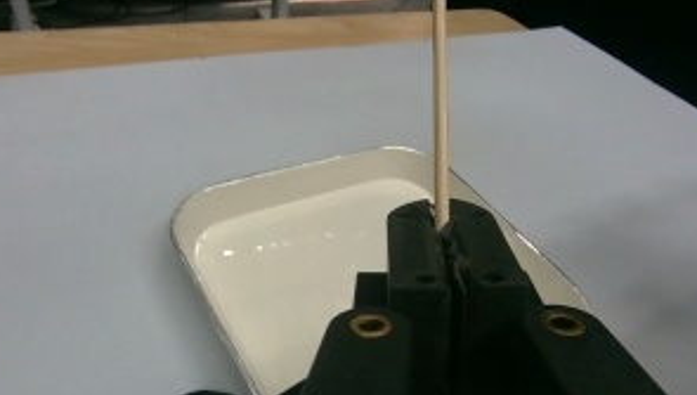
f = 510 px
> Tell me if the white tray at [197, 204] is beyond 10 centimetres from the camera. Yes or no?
yes
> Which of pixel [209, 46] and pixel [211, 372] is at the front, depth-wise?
pixel [211, 372]
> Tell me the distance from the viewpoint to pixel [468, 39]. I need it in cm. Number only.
48.7
